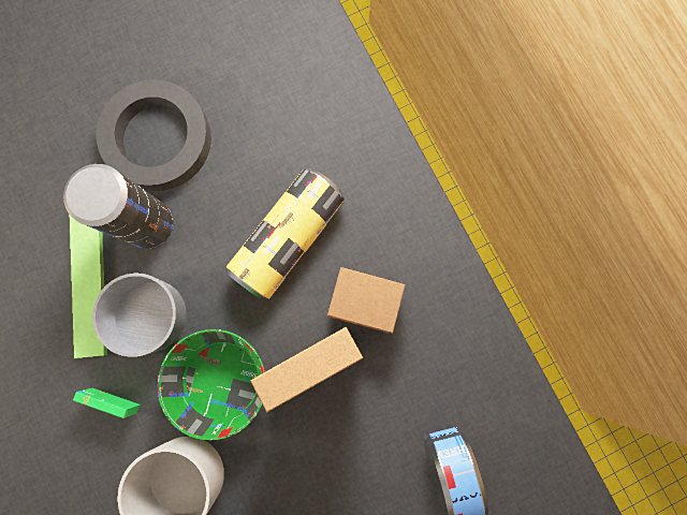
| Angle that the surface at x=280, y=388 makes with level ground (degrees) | 0 |
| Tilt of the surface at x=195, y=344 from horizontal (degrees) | 73 |
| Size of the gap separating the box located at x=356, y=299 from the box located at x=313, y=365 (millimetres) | 7 |
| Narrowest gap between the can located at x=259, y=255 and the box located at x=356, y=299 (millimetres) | 40 |
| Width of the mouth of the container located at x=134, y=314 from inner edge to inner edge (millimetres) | 74 |
